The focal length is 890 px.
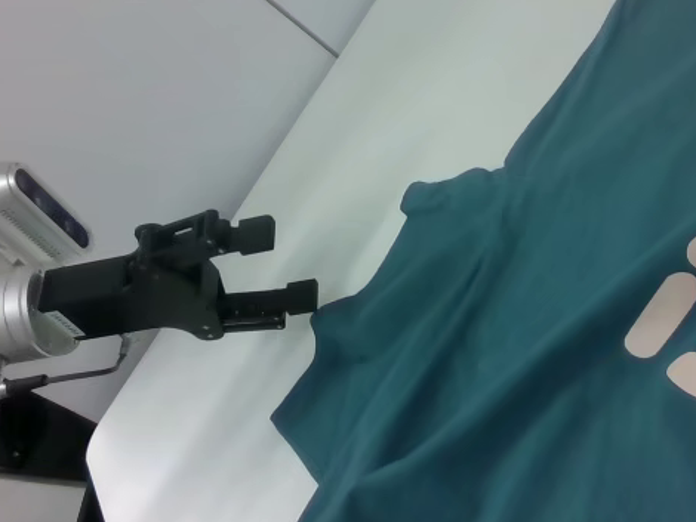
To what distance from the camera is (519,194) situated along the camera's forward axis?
44.1 centimetres

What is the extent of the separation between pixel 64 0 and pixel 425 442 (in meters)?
0.51

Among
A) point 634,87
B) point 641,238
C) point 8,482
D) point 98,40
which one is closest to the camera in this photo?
point 641,238

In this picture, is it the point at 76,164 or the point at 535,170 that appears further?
the point at 76,164

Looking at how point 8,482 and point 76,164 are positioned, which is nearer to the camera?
point 76,164

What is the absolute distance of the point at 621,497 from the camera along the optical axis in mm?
298

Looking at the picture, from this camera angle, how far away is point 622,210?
0.35m

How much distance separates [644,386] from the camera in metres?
0.31

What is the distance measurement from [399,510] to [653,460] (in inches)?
4.59

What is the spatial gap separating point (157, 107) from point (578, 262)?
1.617 ft

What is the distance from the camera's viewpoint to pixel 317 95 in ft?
2.60

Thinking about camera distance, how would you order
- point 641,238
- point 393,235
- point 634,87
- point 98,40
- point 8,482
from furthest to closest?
point 8,482, point 98,40, point 393,235, point 634,87, point 641,238

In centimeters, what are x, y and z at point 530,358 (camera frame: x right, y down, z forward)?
(7.3, 3.9, 35.9)

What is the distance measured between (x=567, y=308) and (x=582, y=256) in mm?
22

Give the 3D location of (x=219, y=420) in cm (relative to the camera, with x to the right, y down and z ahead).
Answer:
(-8.5, 10.6, 59.6)

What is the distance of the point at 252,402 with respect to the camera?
573 millimetres

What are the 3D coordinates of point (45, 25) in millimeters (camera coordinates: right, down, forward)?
(-241, -187, 716)

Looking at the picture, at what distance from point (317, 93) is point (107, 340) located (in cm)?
28.8

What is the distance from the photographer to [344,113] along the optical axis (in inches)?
28.39

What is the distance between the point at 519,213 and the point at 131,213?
1.450 ft

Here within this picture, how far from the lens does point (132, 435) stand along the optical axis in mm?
711

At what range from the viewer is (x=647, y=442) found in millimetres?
301

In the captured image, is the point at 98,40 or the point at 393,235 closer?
the point at 393,235
